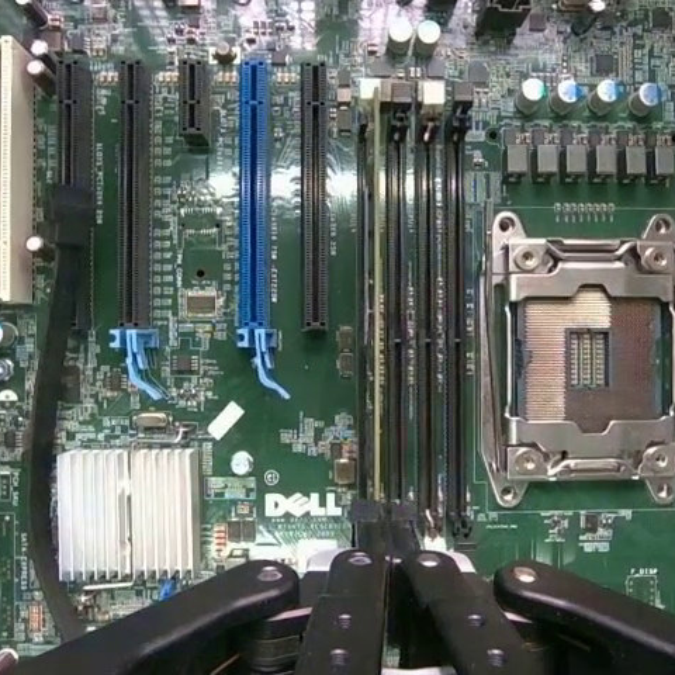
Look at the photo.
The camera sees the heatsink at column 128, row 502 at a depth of 18.4 cm.
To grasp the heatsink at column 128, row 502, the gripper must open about 4.5 cm.
